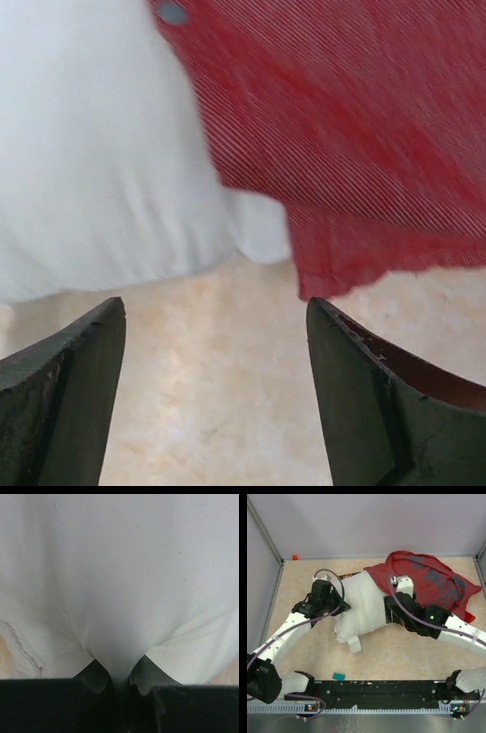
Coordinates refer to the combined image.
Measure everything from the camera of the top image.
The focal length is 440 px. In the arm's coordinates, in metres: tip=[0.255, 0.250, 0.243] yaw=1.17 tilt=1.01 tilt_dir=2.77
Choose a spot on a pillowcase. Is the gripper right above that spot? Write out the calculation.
Pillowcase: pixel (457, 133)
Where the gripper would land: (233, 307)
Error right in the picture ≈ 0.098 m
Error up in the picture ≈ 0.071 m
Picture right, in the arm's axes = (cos(yaw), sin(yaw)) = (cos(1.17), sin(1.17)) = (0.390, 0.921)
Picture up, in the arm's axes = (-sin(yaw), cos(yaw)) = (-0.921, 0.390)
Move = error right × picture right + error up × picture up = 0.098 × (0.390, 0.921) + 0.071 × (-0.921, 0.390) = (-0.027, 0.118) m
Goal = tip + move = (0.255, 0.250) + (-0.027, 0.118) = (0.228, 0.368) m
Distance to move = √((-0.027)² + 0.118²) = 0.121 m
Lined up (within 0.02 m)? 0.121 ≥ 0.02, so no
